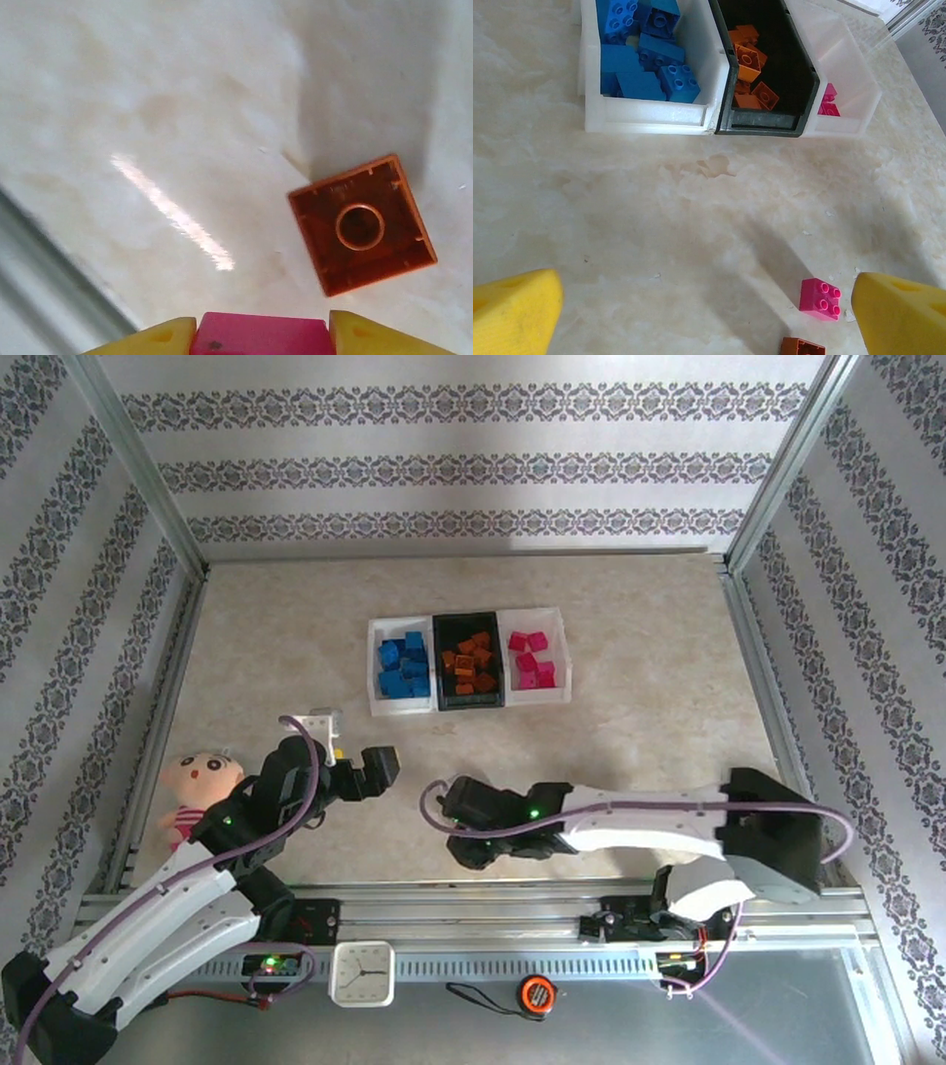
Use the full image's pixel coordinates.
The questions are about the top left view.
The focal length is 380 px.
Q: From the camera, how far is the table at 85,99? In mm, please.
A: It's about 145 millimetres away.
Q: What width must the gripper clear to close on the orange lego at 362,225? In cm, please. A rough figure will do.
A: Roughly 3 centimetres.
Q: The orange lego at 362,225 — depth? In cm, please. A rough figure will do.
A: It's about 11 centimetres away.
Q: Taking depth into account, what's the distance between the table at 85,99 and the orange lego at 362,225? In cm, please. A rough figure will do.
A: ~11 centimetres
